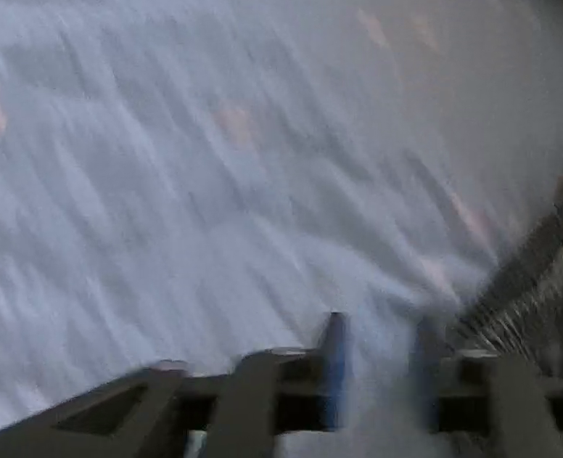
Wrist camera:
[request] Could you tell me how far apart the spot at pixel column 316, row 178 and the light blue bed sheet seen at column 167, row 53 really are? Tell me briefly.
[reply] The distance is about 106 millimetres.
[request] I'd like to know how much farther the spot at pixel column 375, row 323 is than the spot at pixel column 50, row 441 from where the camera is. Tell me briefly.
[reply] I'd say 203 millimetres.
[request] I need the depth offset of the spot at pixel column 316, row 178 relative to the spot at pixel column 116, row 192, please. Tell me briefly.
[reply] Looks like 50 millimetres.
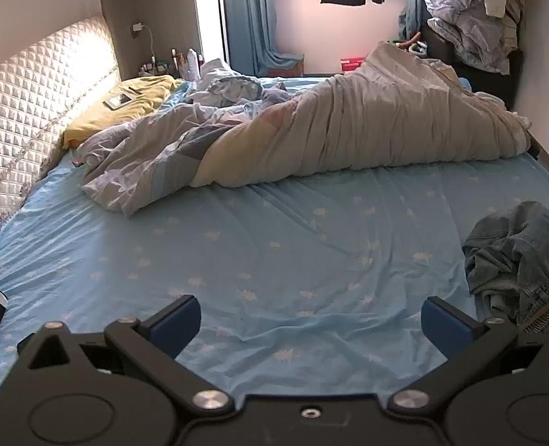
[request] Could you tell me how far apart the yellow pillow seen at column 120, row 112 and the bunched grey duvet seen at column 349, row 140 really are? Tell me briefly.
[reply] The distance is about 987 millimetres.
[request] I'd like to know how much farther the spot at pixel column 322, row 17 is than the bunched grey duvet seen at column 349, row 140 from where the camera is. Tell me briefly.
[reply] I'd say 1513 millimetres.
[request] I need the depth offset of the yellow pillow seen at column 120, row 112 relative to the spot at pixel column 18, row 220, please. Tell me briefly.
[reply] Looks like 338 millimetres.
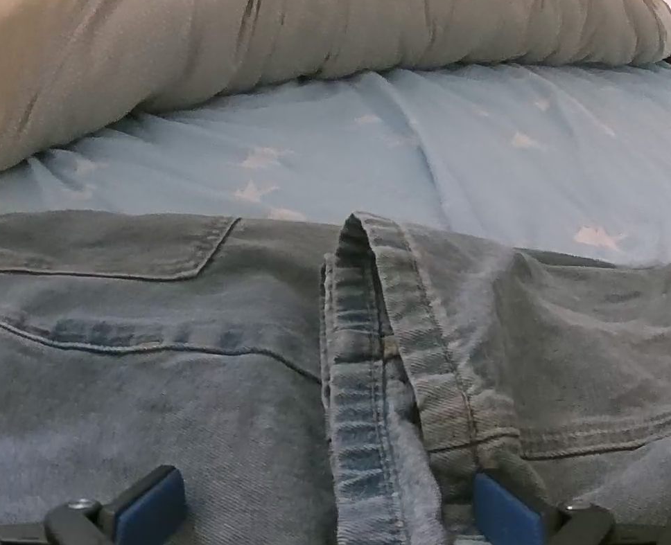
[request] Could you tell me how far apart the spot at pixel column 633, row 25 and the jeans seen at column 123, row 366 really are? Tell me briefly.
[reply] The distance is about 756 millimetres.
[request] I'd like to know how much farther the spot at pixel column 633, row 25 is than the spot at pixel column 181, row 429 from where the camera is. Tell me briefly.
[reply] I'd say 423 millimetres.
